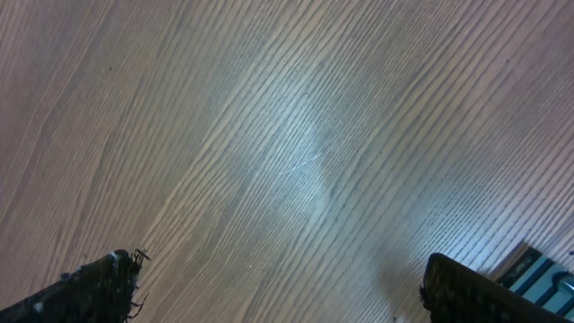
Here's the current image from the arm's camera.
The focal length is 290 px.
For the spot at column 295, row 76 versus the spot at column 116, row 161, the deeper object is the spot at column 116, row 161.
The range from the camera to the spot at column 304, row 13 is 13.0 in.
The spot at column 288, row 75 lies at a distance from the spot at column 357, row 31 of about 3.5 in.
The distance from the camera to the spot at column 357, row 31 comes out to 12.6 in.
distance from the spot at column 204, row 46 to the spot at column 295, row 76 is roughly 4.8 in
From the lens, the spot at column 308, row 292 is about 14.2 in away.
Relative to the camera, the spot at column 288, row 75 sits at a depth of 13.4 in.
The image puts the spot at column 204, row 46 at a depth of 14.1 in.
